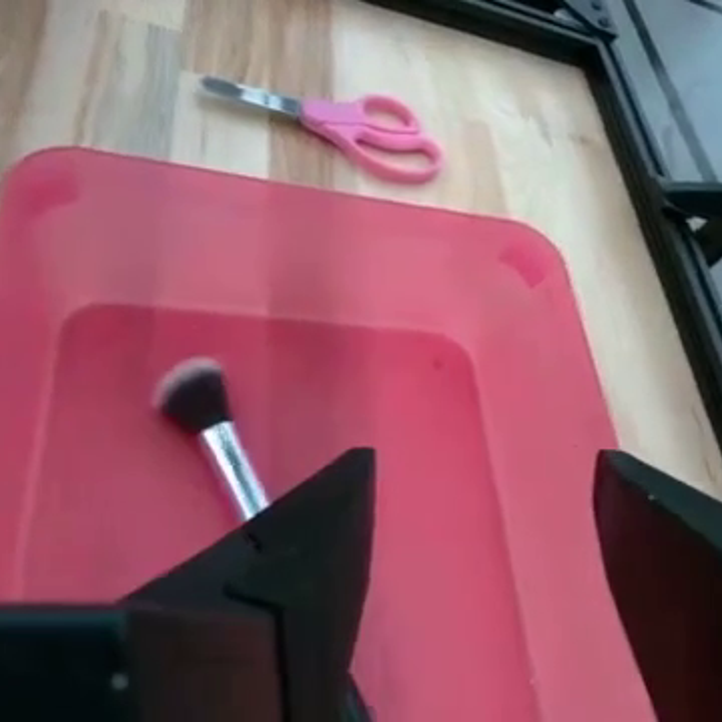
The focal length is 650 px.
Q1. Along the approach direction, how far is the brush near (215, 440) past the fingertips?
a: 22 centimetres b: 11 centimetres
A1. b: 11 centimetres

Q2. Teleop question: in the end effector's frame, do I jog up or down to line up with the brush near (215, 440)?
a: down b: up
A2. a: down

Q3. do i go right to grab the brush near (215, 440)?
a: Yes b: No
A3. b: No

